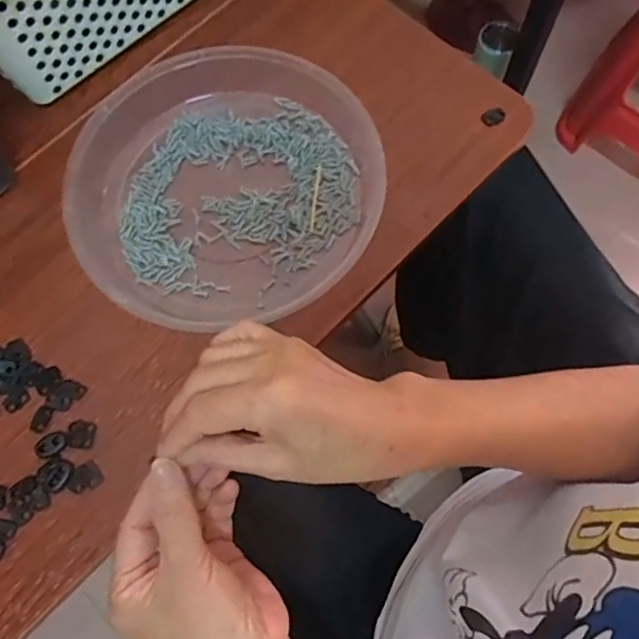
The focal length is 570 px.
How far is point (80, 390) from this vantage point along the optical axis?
416 millimetres

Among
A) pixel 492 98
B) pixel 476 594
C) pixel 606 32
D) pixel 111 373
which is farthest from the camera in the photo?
pixel 606 32

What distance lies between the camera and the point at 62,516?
0.389 m

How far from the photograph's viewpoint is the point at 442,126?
18.55 inches

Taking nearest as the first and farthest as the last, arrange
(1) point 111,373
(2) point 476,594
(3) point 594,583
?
(3) point 594,583 < (2) point 476,594 < (1) point 111,373

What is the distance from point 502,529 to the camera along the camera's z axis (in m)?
0.366

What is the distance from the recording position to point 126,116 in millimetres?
465

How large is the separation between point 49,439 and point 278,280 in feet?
0.646

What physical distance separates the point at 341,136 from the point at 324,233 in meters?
0.088

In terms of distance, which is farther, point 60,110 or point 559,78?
point 559,78

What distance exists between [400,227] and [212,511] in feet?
0.824

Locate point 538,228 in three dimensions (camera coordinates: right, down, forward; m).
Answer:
(0.196, -0.082, 0.516)

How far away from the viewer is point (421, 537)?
44.6 cm

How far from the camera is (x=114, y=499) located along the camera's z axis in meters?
0.392

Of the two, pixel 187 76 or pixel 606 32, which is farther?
pixel 606 32

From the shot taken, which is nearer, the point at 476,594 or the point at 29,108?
the point at 476,594

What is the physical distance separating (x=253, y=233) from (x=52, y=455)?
0.214 metres

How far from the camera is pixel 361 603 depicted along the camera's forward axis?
16.70 inches

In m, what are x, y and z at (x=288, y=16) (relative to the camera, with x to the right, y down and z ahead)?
(-0.027, -0.259, 0.491)

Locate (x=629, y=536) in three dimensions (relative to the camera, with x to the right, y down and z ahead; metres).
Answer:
(0.134, 0.094, 0.249)

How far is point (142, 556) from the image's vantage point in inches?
11.89

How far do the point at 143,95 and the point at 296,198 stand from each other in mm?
153

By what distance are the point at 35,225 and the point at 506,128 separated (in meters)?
0.388
